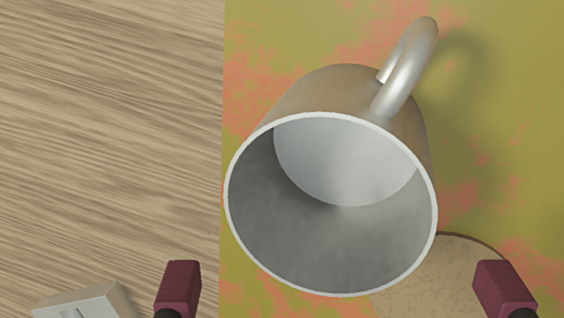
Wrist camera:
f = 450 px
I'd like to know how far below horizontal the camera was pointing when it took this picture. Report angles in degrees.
61°
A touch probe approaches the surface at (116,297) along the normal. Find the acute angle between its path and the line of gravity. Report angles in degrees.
90°
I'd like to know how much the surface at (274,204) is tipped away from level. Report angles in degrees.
89°
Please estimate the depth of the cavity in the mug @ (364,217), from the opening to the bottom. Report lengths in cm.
7 centimetres
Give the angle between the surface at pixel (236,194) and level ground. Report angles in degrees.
90°
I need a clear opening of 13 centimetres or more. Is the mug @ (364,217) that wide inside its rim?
no
